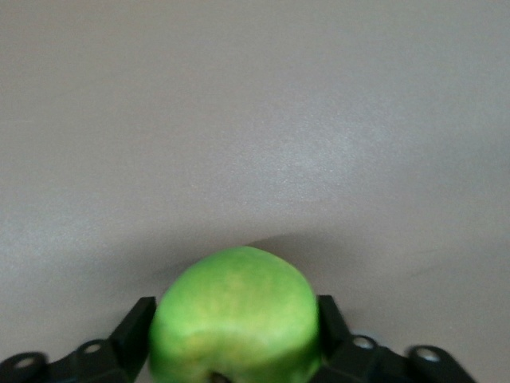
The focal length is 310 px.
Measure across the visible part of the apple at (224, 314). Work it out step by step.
Physical size: about 6.8 cm
Opposite edges: (154, 314), (318, 314)
Size in the image = 318 - 154 = 164 px
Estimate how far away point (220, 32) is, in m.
0.18
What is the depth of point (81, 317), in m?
0.18
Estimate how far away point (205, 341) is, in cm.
11.2
